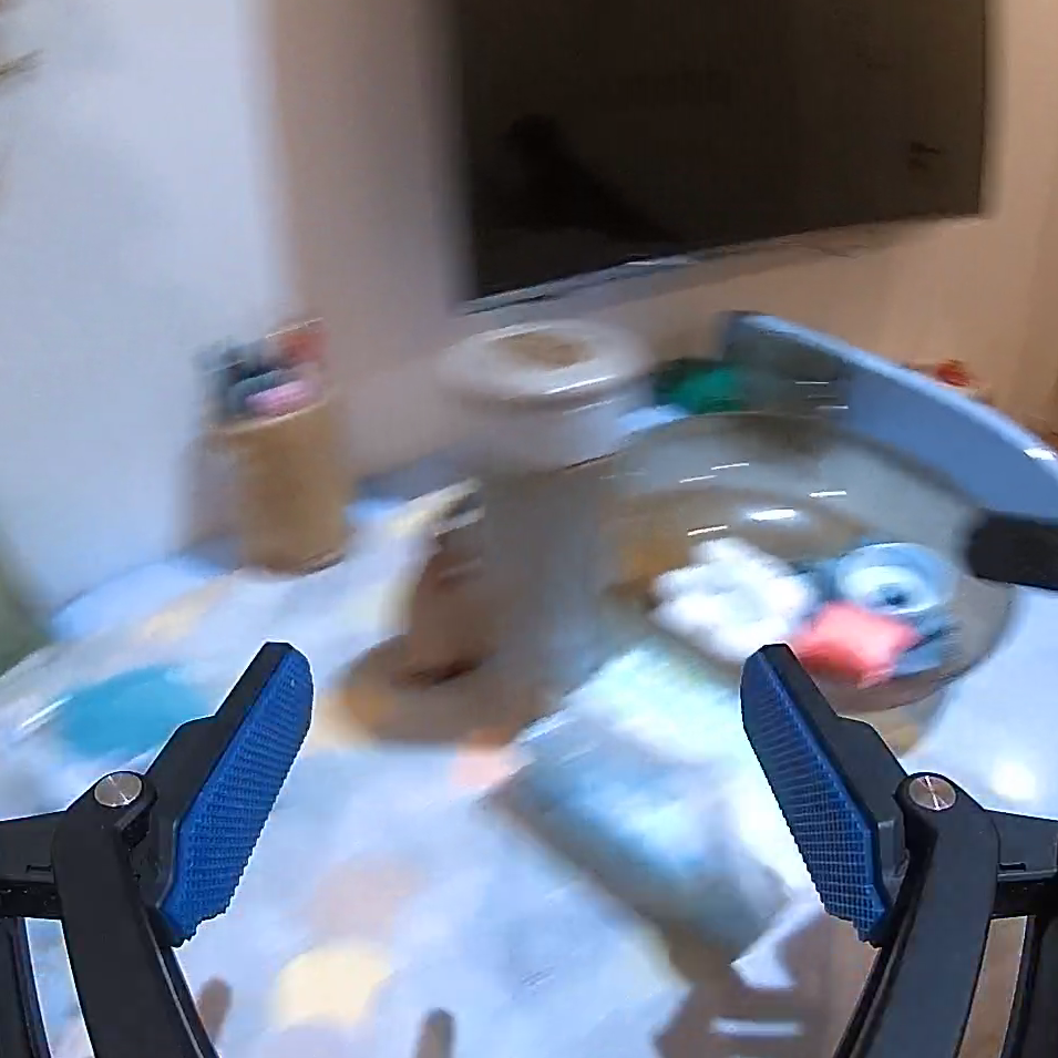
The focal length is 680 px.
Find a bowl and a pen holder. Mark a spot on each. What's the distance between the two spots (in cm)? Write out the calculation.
Bowl: at (706, 452), depth ≈ 49.4 cm
Pen holder: at (279, 463), depth ≈ 40.7 cm
Difference in the image plane ≈ 28.9 cm
Depth difference = 49.4 - 40.7 = 8.7 cm
Straight-line distance = √(difference in the image plane² + depth difference²) = √(28.9² + 8.7²) = 30.2 cm
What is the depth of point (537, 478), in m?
0.244
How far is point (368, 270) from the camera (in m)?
0.481
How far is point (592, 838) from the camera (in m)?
0.263
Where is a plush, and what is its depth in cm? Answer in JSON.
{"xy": [722, 591], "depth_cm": 37.0}
